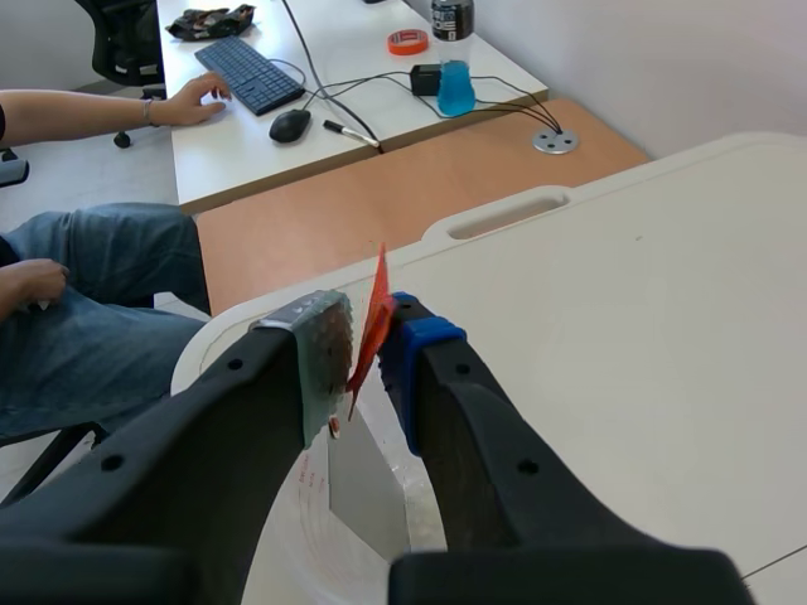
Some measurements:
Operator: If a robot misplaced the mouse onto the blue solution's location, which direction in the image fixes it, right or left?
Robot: left
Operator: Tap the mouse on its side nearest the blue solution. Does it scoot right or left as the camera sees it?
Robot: left
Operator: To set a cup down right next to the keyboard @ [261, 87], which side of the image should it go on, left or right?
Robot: left
